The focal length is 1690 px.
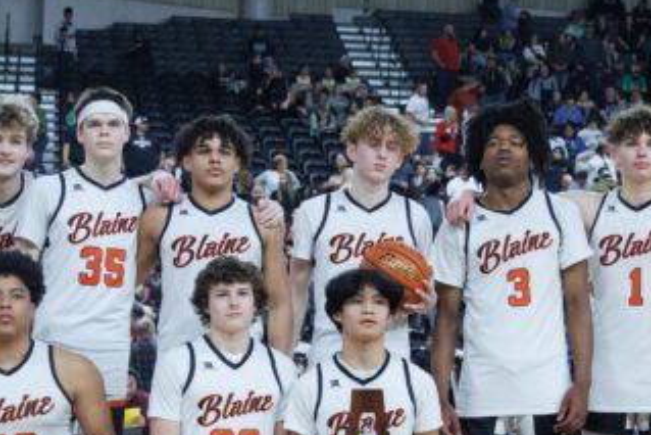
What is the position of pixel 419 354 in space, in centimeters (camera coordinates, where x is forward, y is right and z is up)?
(1385, 77, -112)

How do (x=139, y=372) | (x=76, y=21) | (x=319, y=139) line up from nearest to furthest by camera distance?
(x=139, y=372)
(x=319, y=139)
(x=76, y=21)

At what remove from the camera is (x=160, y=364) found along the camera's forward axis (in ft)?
20.0

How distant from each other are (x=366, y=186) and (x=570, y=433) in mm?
1255

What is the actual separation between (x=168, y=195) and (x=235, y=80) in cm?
1803

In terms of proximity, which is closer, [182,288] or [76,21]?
[182,288]

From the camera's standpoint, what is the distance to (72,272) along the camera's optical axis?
21.4ft

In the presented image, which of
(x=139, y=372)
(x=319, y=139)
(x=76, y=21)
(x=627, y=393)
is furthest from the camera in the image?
(x=76, y=21)

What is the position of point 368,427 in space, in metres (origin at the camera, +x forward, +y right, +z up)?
(5.92, 0.15, -0.74)

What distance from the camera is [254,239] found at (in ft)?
21.7

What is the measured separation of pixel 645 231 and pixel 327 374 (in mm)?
1348

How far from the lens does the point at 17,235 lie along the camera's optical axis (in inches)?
255

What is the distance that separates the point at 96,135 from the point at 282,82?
1774 centimetres

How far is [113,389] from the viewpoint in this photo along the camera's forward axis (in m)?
6.53

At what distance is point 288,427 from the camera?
608 cm

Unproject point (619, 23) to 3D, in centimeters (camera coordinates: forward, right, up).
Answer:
(2900, 493, 324)

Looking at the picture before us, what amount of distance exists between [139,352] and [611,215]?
688 cm

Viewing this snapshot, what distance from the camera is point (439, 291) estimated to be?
254 inches

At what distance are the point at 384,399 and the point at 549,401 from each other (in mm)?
622

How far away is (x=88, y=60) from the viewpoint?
25.6m

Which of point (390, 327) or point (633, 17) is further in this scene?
point (633, 17)

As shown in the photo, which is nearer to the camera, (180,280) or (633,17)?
(180,280)

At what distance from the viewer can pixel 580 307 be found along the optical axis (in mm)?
6355
